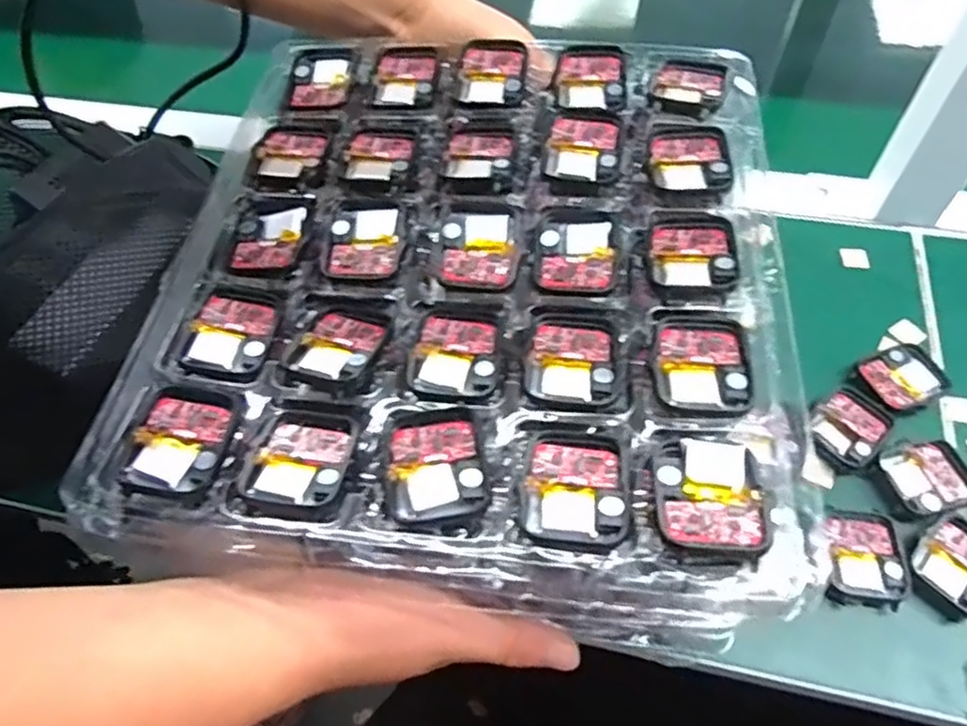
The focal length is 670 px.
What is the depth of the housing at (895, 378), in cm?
38.5
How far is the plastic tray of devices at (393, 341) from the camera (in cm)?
29.7
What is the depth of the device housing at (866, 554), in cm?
33.2
